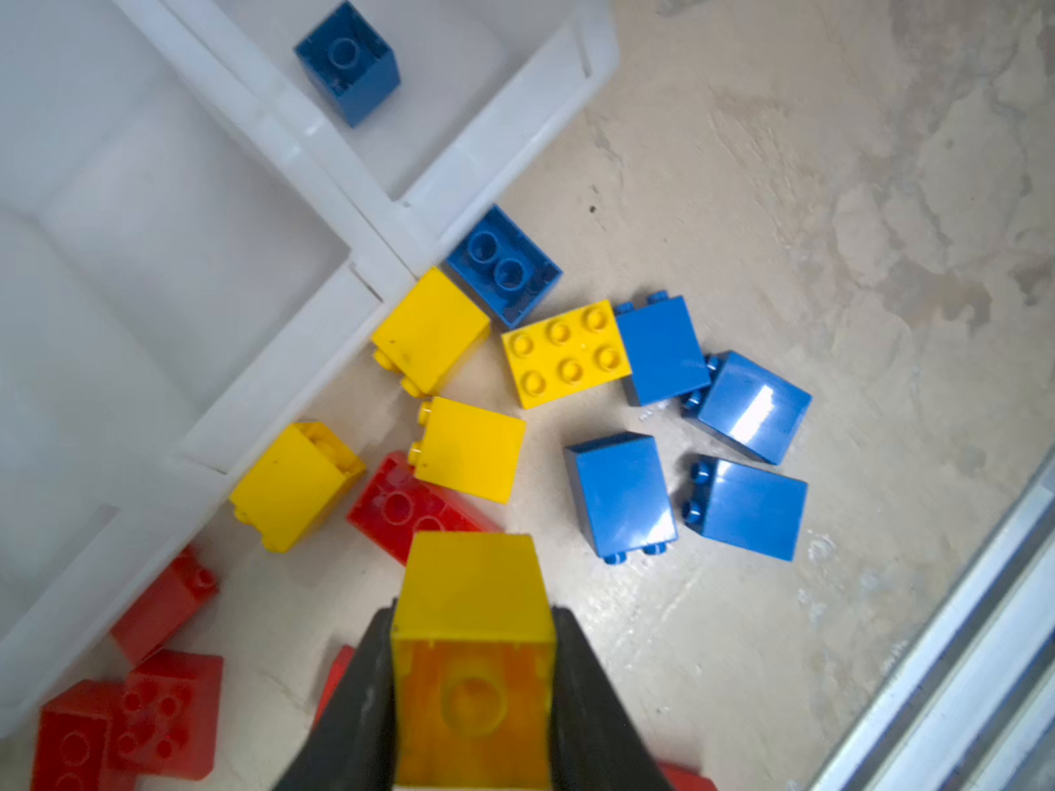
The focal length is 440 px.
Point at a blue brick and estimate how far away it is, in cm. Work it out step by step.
Position in the image: (345, 53)
Edges: (319, 92), (380, 36)
Span in pixels = √((380 - 319)² + (92 - 36)²) = 83 px
Actual span ≈ 3.5 cm
Distance = focal length · actual span / span in pixels = 440 · 3.5 / 83 = 18.6 cm
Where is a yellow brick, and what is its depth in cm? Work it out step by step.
Position in the image: (306, 470)
Edges: (263, 455), (324, 514)
Span in pixels = √((324 - 263)² + (514 - 455)²) = 85 px
Actual span ≈ 3.3 cm
Distance = focal length · actual span / span in pixels = 440 · 3.3 / 85 = 17.1 cm
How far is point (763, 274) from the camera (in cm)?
20.3
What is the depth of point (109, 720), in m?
0.18
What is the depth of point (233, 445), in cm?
16.8
